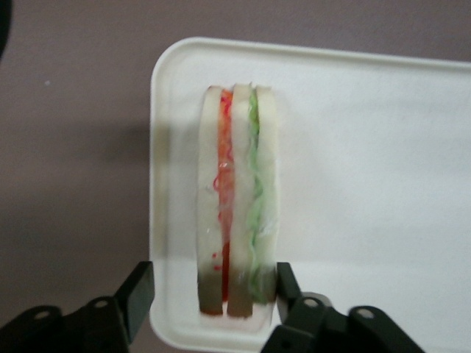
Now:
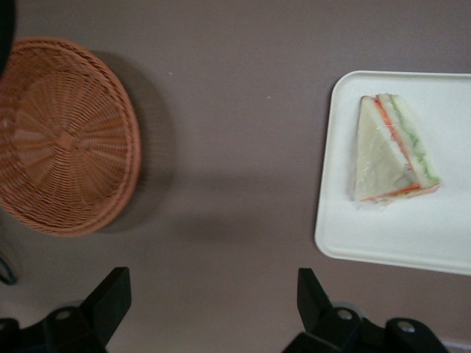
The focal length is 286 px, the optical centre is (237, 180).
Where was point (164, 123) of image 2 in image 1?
out of view
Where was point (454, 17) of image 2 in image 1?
out of view
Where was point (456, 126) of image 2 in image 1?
[366, 146]
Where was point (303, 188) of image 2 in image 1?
[127, 240]
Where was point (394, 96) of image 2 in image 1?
[262, 90]
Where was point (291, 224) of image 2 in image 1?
hidden
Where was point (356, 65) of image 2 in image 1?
[195, 25]
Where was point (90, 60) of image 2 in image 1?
out of view
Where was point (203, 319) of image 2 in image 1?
out of view
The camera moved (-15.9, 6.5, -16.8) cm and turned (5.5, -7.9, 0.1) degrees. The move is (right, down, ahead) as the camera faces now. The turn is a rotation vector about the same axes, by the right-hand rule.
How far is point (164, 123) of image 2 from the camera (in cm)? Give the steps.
In image 1: out of view, so can't triangulate
Depth by eye ~ 43.9 cm
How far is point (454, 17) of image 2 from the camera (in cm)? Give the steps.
In image 1: out of view, so can't triangulate
Depth by eye ~ 35.2 cm
